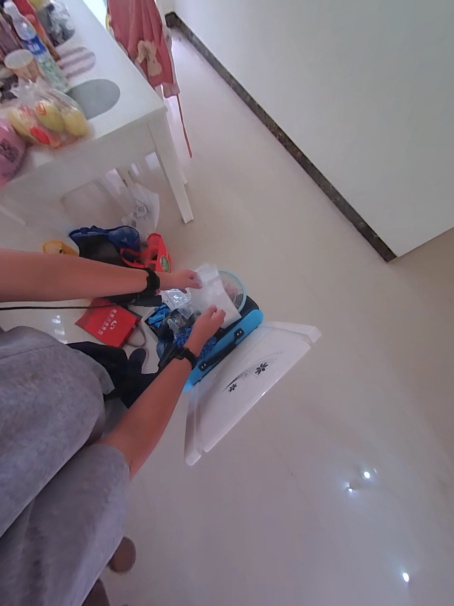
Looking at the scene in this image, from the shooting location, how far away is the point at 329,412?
1294 millimetres

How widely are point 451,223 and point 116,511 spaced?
1.789 m

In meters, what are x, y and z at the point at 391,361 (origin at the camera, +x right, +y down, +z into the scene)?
(1.146, 0.403, 1.325)

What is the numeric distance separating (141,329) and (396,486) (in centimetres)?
182.4

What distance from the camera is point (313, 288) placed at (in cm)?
169.9

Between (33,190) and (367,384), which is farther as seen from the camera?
(367,384)

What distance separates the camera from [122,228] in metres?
1.140

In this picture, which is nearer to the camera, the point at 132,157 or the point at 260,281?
the point at 132,157

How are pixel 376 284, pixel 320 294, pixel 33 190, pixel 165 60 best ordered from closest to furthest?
1. pixel 33 190
2. pixel 165 60
3. pixel 376 284
4. pixel 320 294

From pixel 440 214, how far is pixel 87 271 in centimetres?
174.2

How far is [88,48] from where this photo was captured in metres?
0.915

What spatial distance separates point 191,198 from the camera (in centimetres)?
158.0

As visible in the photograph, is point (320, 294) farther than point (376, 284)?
Yes

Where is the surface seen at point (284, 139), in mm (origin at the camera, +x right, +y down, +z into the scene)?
(500, -1411, 1644)

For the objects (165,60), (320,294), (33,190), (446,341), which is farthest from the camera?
(320,294)

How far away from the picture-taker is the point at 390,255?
1349mm

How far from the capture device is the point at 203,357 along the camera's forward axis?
74.9 centimetres

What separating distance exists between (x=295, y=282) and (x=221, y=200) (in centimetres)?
94.8

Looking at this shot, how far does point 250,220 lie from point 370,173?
0.847 m

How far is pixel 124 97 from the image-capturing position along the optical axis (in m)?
0.876

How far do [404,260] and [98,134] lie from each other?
1.859 m

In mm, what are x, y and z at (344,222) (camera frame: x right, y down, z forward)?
(923, -629, 1501)

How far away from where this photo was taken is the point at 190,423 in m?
0.460
